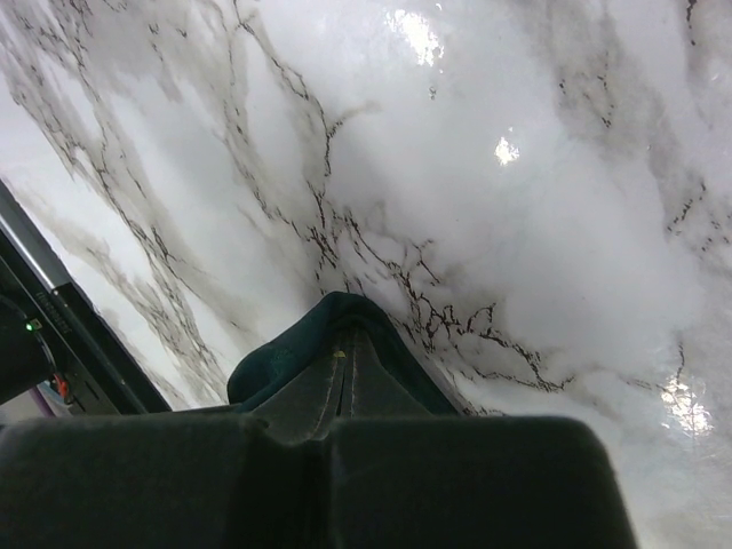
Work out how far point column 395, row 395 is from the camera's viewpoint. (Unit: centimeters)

Somewhere near 8.8cm.

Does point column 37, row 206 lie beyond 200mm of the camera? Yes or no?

yes

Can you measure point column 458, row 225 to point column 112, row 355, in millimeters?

Just about 268mm.

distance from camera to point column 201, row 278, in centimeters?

Estimated at 19.2cm.

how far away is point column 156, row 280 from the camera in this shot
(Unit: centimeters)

Estimated at 21.3cm.

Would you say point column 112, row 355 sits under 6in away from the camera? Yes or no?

no

